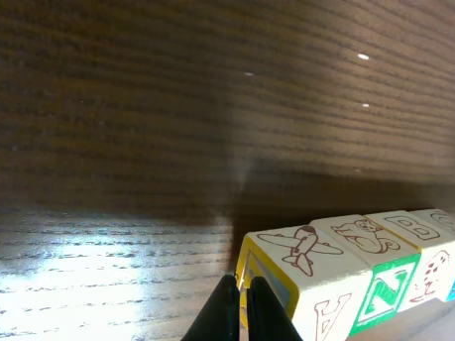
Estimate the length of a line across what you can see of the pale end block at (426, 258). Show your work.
Real size ≈ 3.7 cm
Edge pixels: (411, 213), (440, 298)
Size in pixels = sqrt((440 - 411)^2 + (298 - 213)^2) = 90 px
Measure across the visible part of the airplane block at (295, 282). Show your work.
Real size ≈ 4.1 cm
Edge pixels: (238, 262), (360, 305)
Size in pixels = sqrt((360 - 238)^2 + (305 - 262)^2) = 129 px
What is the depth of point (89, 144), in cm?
8.4
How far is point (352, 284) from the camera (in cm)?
9.5
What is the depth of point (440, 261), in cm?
12.2
